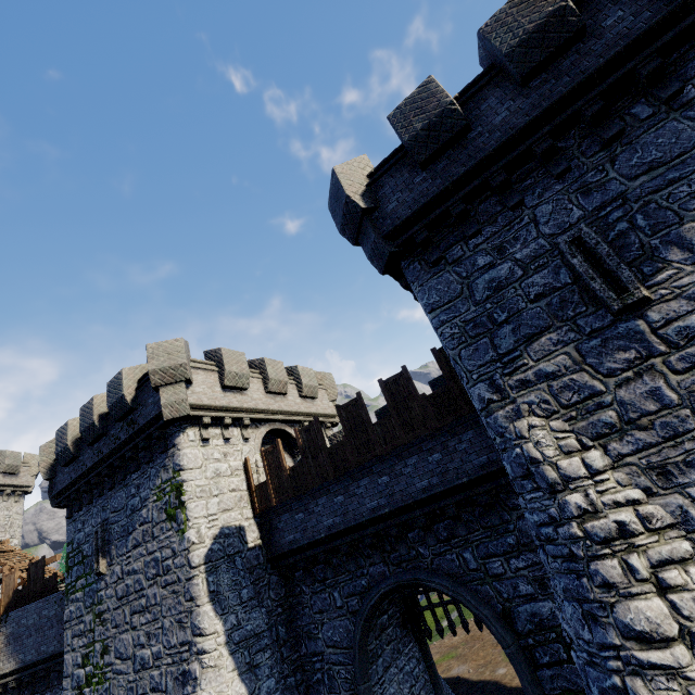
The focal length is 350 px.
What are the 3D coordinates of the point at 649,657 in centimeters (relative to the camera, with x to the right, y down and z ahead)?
(421, 431, 484)

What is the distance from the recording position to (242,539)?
12.6 metres

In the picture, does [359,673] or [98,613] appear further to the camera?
[98,613]

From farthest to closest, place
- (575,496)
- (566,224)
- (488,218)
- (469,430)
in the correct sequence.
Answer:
(469,430)
(488,218)
(566,224)
(575,496)

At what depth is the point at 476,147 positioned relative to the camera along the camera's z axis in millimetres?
7941

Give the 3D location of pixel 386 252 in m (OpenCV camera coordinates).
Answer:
(0.98, -2.41, 8.80)

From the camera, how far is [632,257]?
630 cm

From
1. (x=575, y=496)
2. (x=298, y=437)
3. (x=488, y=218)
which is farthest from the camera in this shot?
(x=298, y=437)

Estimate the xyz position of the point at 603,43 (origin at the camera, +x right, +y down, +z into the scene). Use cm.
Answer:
(504, -598, 685)

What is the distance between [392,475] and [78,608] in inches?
579

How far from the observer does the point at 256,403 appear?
16156mm

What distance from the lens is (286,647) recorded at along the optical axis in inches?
466

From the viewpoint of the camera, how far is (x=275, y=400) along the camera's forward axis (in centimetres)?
1730

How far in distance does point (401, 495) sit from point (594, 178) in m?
9.32

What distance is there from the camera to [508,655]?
28.3ft

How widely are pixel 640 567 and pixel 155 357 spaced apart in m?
14.6

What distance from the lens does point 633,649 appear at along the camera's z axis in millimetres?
4984

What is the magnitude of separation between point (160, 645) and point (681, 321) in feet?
53.4

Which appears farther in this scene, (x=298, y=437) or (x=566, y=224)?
(x=298, y=437)

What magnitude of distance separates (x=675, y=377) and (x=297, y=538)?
11.7 meters

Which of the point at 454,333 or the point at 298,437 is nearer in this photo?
the point at 454,333

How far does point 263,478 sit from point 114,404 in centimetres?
677

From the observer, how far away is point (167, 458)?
513 inches
